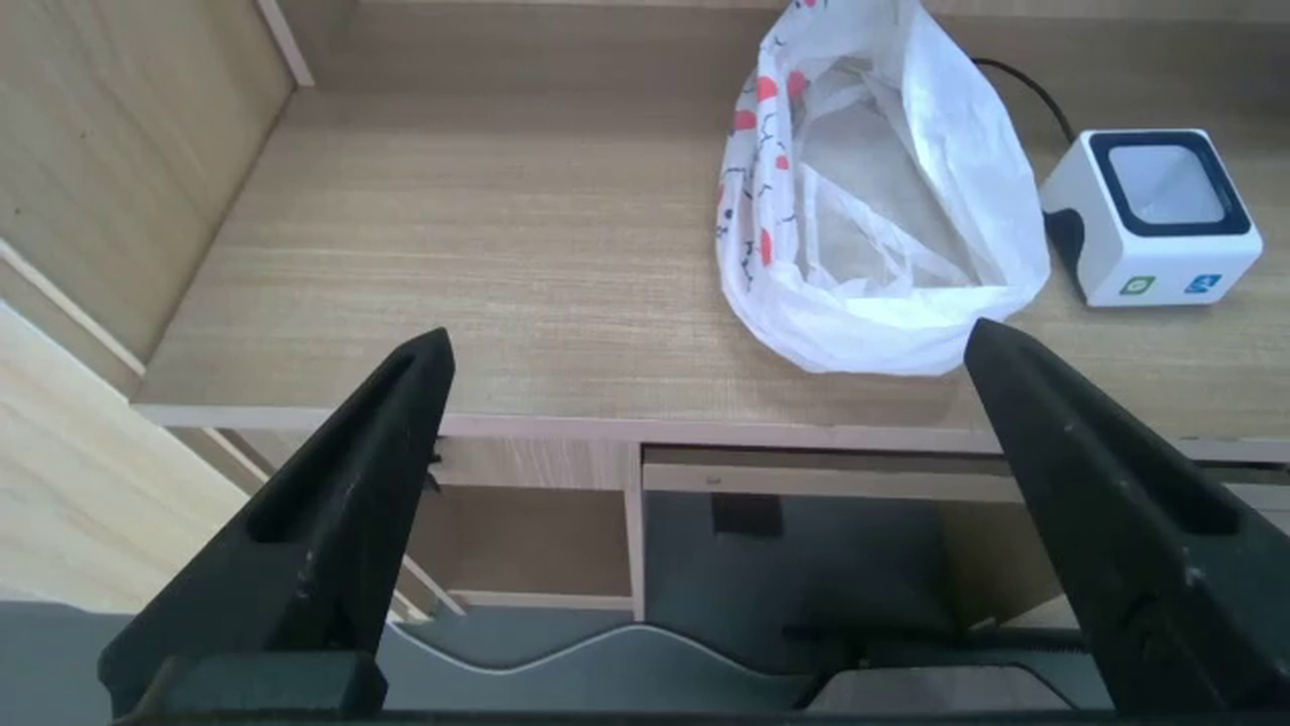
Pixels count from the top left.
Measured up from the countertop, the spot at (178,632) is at 11 inches.
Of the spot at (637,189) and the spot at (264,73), the spot at (637,189) is lower.
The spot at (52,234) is 3 inches above the countertop.
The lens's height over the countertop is 14 inches.
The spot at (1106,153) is 3 inches above the countertop.
